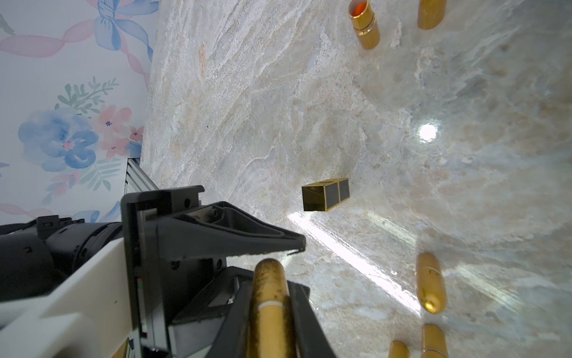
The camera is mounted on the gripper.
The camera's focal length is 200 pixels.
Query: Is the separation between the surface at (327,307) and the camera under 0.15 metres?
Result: no
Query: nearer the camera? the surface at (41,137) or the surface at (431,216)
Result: The surface at (431,216).
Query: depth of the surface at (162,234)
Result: About 0.105 metres.
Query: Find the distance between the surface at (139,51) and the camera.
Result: That's 0.507 metres.
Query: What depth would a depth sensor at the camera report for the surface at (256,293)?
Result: About 0.085 metres.
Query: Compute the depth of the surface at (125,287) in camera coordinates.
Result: Roughly 0.110 metres from the viewpoint.
